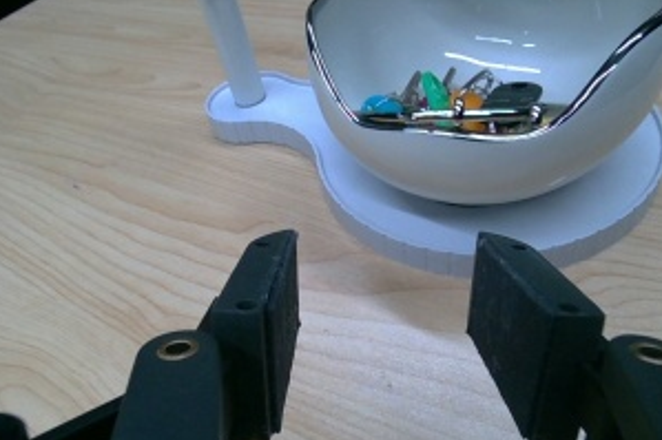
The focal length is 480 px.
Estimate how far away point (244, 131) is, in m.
0.287
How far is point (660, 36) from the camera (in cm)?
14.5
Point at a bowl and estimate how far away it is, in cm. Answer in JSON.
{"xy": [485, 87], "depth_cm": 22.5}
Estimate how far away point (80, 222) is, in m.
0.273
